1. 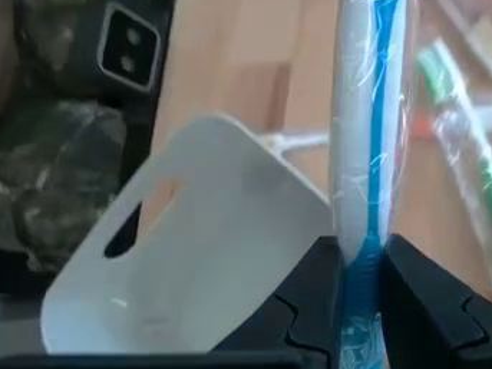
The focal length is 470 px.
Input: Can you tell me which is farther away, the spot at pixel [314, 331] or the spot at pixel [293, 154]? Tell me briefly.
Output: That's the spot at pixel [293, 154].
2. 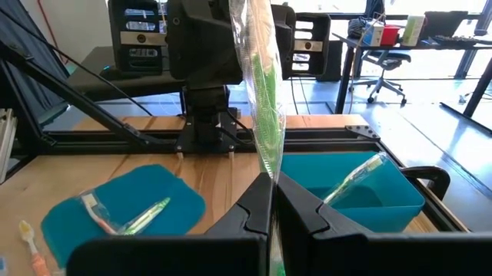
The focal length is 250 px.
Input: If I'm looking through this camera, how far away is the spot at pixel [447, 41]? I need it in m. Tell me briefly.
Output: The depth is 2.016 m.
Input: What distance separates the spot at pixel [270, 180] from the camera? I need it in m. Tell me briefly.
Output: Roughly 0.094 m from the viewpoint.
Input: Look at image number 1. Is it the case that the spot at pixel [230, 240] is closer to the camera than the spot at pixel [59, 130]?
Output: Yes
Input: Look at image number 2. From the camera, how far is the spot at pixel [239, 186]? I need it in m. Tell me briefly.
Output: Approximately 0.446 m.
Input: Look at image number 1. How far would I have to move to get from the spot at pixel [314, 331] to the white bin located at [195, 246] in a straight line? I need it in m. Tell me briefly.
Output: Somewhere around 0.236 m.
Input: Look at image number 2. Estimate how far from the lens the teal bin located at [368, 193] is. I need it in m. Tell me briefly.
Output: Depth: 0.431 m.
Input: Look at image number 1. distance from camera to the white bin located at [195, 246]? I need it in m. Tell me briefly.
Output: About 0.294 m.
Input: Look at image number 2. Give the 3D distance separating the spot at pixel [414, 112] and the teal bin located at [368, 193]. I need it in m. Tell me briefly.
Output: 2.912 m or so.
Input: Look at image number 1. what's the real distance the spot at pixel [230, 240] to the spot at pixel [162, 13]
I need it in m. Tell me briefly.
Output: Approximately 0.167 m.
